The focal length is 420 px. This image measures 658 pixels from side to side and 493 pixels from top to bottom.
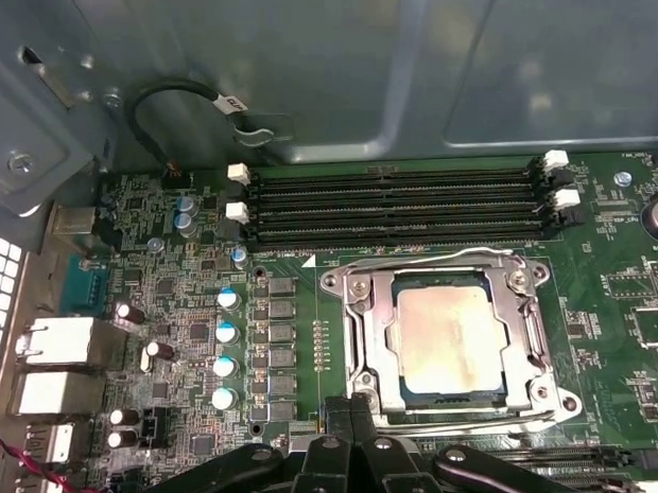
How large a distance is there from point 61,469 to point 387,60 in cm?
19.3

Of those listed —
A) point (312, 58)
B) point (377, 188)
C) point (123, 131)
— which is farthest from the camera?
point (377, 188)

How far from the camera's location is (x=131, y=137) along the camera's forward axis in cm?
18.1

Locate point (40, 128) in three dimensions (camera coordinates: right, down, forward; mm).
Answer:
(-94, -39, 136)

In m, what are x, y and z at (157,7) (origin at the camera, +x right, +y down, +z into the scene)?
(-0.055, -0.076, 0.133)

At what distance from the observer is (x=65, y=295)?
0.575 ft

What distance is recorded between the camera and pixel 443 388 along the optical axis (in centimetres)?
16.4

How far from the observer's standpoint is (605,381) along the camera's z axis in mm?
173

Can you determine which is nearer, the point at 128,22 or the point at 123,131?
the point at 128,22

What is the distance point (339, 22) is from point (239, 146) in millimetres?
79

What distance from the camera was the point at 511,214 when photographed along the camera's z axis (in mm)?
197

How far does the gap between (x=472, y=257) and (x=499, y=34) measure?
0.090m

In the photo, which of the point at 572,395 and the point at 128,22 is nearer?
the point at 128,22

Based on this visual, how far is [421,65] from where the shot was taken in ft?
0.524

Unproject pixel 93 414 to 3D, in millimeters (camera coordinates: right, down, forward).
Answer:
(-94, 67, 165)

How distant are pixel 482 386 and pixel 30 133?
0.184 m

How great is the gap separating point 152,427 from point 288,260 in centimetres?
8.8

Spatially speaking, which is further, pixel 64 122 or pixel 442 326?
pixel 442 326

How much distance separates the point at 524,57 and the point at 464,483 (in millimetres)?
146

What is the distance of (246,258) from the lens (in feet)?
0.625

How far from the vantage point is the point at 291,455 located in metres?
0.111

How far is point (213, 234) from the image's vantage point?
19.9 centimetres

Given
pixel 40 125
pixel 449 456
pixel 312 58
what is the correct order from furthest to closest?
pixel 312 58
pixel 40 125
pixel 449 456
